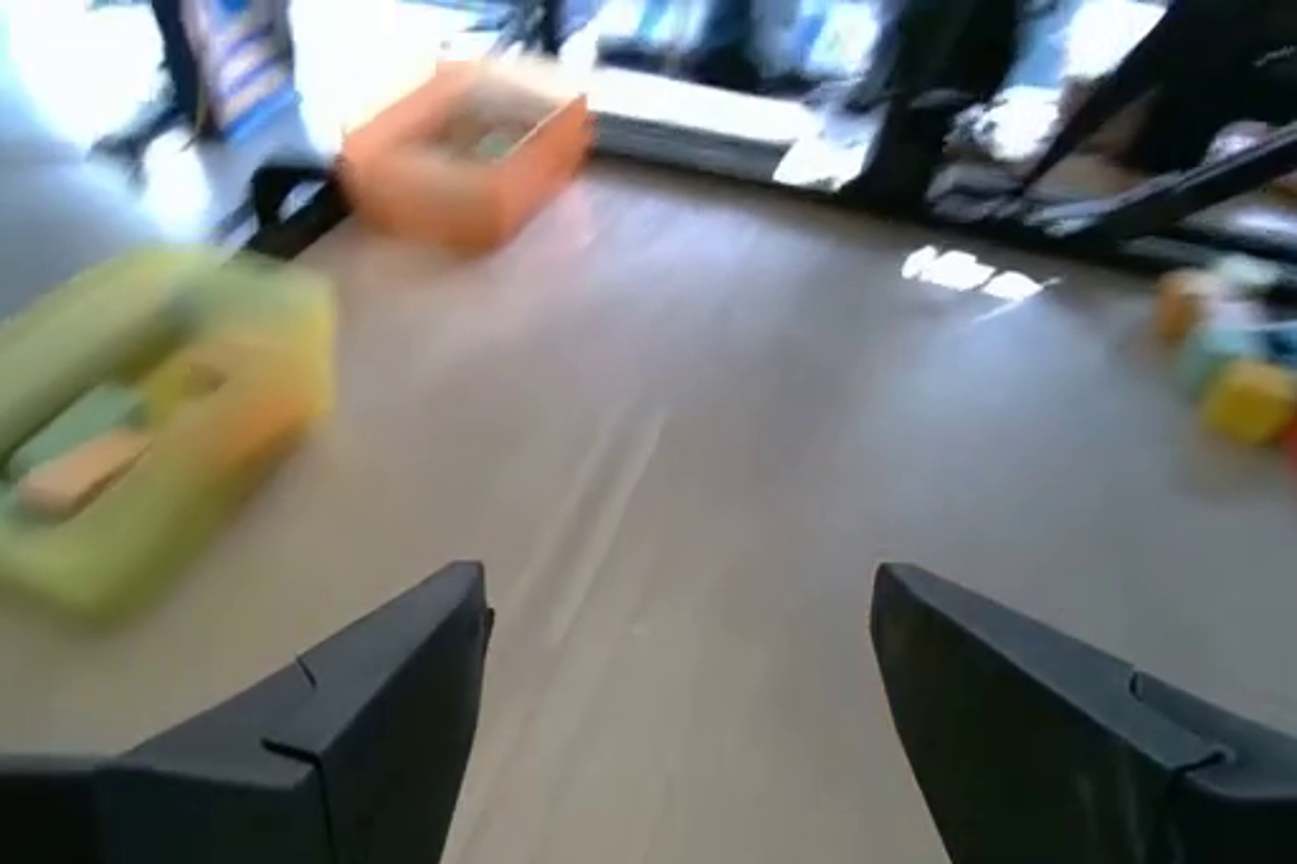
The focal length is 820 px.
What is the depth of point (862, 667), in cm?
33.9
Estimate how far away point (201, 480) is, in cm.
36.0
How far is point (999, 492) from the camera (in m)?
0.413
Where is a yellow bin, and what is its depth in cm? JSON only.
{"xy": [100, 457], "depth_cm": 38.0}
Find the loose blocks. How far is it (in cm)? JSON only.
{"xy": [1275, 393], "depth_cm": 43.0}
